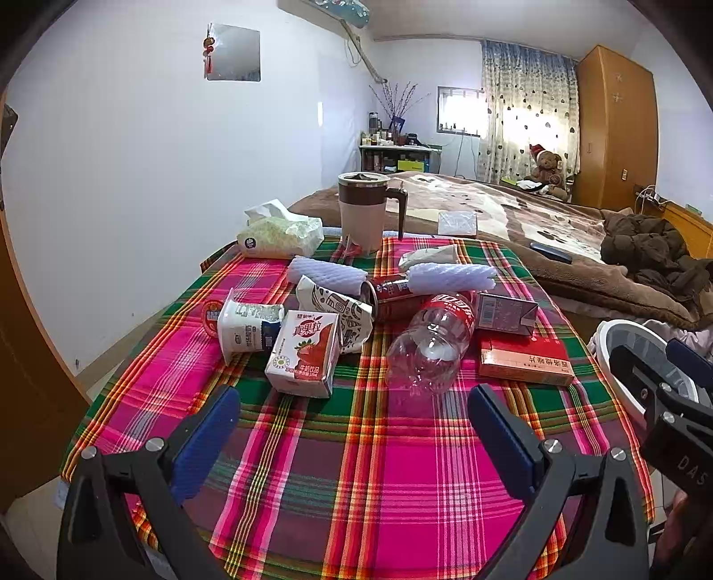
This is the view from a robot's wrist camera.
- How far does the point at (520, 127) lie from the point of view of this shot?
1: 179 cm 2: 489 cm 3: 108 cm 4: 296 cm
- 1
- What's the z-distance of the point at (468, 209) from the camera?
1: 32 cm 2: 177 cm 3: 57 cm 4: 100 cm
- 4
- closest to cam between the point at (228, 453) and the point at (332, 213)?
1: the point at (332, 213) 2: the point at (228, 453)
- 2
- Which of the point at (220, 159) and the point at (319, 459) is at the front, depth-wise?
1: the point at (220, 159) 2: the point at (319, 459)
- 2
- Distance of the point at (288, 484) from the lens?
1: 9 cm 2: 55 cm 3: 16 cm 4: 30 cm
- 3
